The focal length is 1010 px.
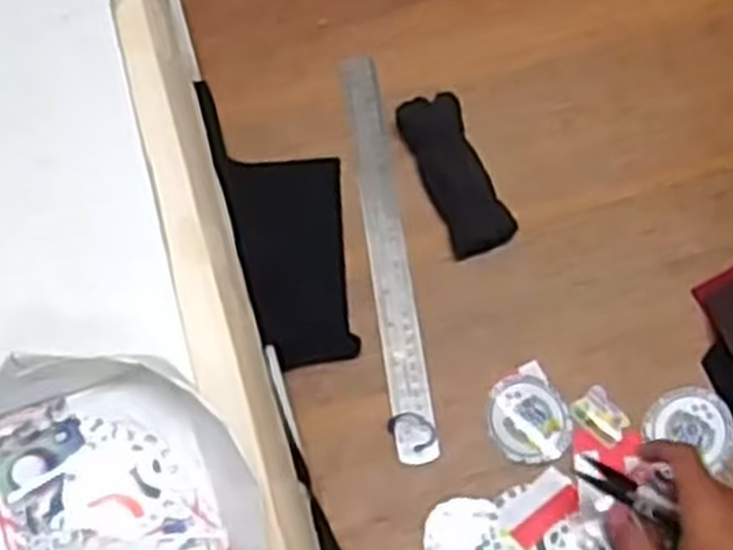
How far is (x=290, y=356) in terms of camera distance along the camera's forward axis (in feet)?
2.383

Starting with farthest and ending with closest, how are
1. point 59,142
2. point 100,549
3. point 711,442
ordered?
1. point 711,442
2. point 59,142
3. point 100,549

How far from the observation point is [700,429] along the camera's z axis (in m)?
0.693

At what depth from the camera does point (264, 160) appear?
0.783 meters

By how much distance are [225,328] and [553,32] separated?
1.304 feet

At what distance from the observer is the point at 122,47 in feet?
2.062

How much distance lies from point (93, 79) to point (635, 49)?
417mm

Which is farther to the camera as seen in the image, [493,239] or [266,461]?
[493,239]

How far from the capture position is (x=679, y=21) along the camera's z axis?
0.798 m

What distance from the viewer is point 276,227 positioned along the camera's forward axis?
76.5cm

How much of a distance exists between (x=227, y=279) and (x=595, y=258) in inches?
11.63

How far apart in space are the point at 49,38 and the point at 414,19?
30.2 centimetres

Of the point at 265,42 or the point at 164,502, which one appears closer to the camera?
the point at 164,502

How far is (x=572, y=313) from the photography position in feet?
2.403

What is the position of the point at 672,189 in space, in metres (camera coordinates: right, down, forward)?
(0.237, -0.067, 0.771)

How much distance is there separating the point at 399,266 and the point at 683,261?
0.214m

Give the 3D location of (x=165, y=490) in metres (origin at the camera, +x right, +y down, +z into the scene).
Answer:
(-0.104, 0.112, 0.532)

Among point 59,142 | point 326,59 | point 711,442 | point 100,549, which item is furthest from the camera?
point 326,59

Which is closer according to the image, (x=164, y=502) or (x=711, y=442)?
(x=164, y=502)

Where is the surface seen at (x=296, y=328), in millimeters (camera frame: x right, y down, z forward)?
(-50, 39, 735)

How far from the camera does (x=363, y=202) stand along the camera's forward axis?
77.6 centimetres

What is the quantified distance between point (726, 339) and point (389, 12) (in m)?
0.371

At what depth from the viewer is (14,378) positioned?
51.3 cm
